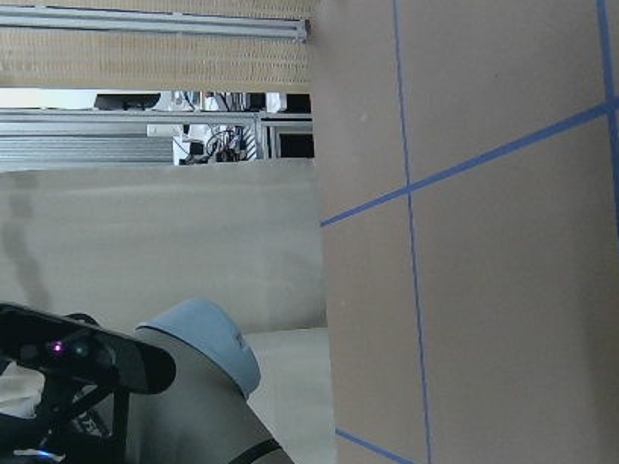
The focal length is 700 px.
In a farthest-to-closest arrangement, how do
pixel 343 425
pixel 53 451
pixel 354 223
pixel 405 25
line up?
1. pixel 343 425
2. pixel 354 223
3. pixel 405 25
4. pixel 53 451

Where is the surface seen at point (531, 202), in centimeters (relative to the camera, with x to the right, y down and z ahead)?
(23.0, -3.0, 73.5)

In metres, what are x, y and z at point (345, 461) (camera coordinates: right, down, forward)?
(0.068, 0.440, 1.317)

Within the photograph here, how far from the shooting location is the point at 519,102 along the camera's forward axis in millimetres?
749

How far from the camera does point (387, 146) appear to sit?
3.523ft

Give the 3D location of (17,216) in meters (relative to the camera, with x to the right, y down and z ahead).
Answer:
(-0.743, -0.040, 1.767)

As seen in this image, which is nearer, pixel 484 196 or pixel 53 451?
pixel 53 451

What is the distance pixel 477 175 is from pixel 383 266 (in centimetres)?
31.1

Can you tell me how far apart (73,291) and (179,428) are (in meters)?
1.473

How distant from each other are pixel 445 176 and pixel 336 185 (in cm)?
41.5

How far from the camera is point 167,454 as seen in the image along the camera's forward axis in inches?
15.48

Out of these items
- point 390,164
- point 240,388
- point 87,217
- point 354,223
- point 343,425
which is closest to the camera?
point 240,388

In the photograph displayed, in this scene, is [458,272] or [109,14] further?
[109,14]

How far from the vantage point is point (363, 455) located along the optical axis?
1.220 m

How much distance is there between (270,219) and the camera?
77.27 inches

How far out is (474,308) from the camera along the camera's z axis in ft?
2.802

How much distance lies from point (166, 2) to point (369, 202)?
916 mm

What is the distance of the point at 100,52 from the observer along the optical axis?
178.0 cm

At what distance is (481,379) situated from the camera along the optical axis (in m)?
0.840

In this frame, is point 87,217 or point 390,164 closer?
point 390,164

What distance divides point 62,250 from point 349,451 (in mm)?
935

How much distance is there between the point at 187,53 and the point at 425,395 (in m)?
1.212

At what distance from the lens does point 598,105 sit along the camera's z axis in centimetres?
63.9
